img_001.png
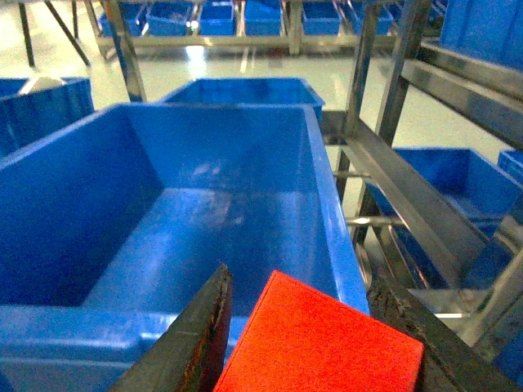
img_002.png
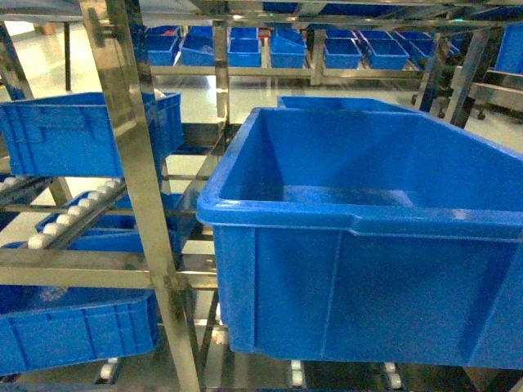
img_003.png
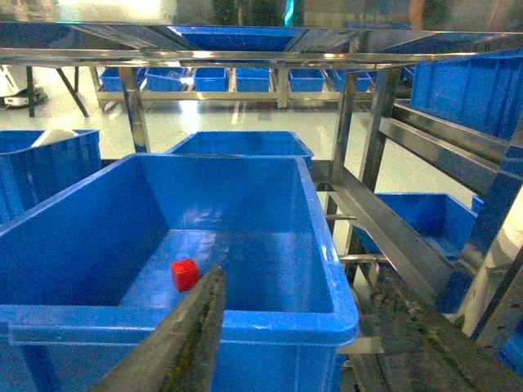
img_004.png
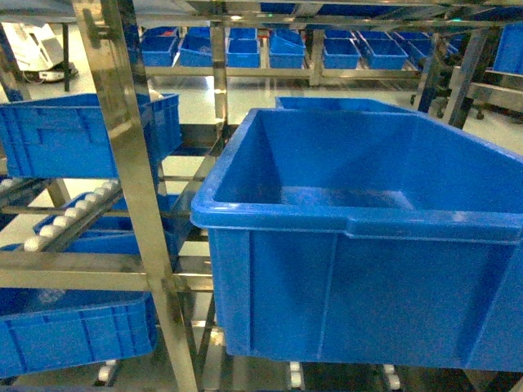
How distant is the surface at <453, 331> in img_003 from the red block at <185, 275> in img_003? Approximately 0.485 m
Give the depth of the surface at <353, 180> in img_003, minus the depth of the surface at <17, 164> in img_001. 0.649 m
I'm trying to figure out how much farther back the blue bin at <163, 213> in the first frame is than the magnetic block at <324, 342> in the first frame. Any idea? Approximately 0.516 m
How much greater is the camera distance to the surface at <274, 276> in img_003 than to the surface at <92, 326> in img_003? Approximately 0.352 m
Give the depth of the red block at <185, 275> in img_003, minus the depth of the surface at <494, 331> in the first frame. 0.132 m
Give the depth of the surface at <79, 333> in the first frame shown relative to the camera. Approximately 0.163 m
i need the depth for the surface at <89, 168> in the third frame Approximately 0.990 m
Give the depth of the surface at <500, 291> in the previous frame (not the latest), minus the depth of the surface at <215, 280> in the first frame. 0.389 m
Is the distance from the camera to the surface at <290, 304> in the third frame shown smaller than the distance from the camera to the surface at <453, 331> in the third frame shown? No
